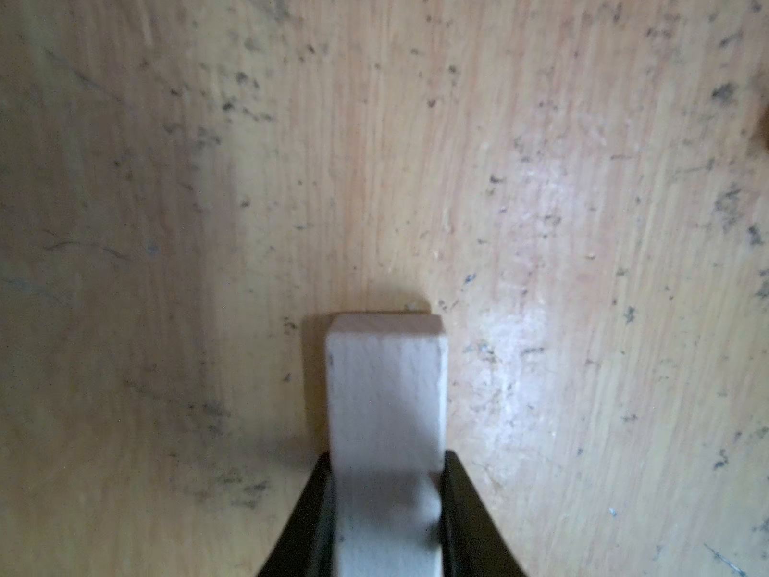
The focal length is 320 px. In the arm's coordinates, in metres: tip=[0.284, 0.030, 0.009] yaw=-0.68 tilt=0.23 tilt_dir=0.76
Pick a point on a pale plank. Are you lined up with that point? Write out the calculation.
Pale plank: pixel (386, 390)
Going straight down, the gripper lands at: (383, 470)
Gap right in the picture: about 0.000 m
Gap up in the picture: about 0.031 m
Picture right, in the arm's axes = (cos(yaw), sin(yaw)) = (cos(-0.68), sin(-0.68)) = (0.778, -0.629)
Picture up, in the arm's axes = (-sin(yaw), cos(yaw)) = (0.629, 0.778)
Move = gap right * picture right + gap up * picture up = 0.000 * (0.778, -0.629) + 0.031 * (0.629, 0.778) = (0.019, 0.024) m
New position = tip + move = (0.284, 0.030) + (0.019, 0.024) = (0.303, 0.054) m
Length of the move = sqrt(0.019^2 + 0.024^2) = 0.031 m
Lined up (within 0.02 m)? 0.031 >= 0.02, so no
